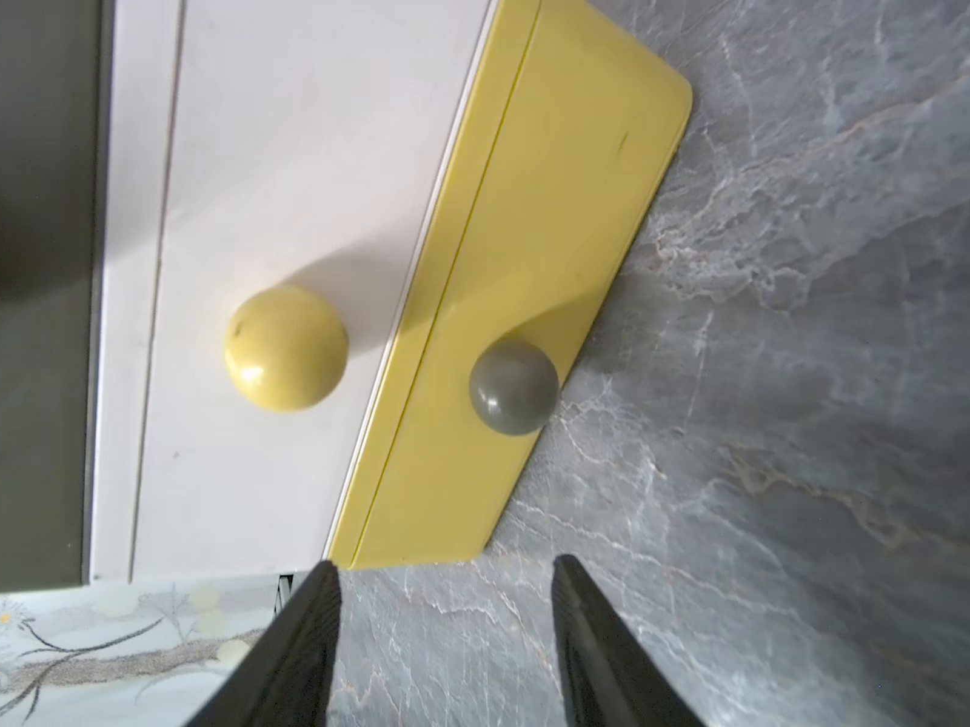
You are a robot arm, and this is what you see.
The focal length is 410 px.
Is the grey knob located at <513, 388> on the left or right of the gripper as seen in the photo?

Looks like right.

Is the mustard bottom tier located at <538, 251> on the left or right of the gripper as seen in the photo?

Looks like right.

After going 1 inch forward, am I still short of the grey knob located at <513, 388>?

yes

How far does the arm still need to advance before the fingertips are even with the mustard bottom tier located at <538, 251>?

Close to 63 millimeters.

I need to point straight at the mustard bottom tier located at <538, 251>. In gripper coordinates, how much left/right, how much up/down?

Shift 30 millimeters right and 58 millimeters up.

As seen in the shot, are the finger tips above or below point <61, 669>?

The finger tips appear above point <61, 669> in the shot.

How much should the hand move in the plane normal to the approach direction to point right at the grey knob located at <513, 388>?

The gripper should go 22 millimeters right and 25 millimeters up.

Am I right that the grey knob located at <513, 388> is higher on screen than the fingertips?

Yes.

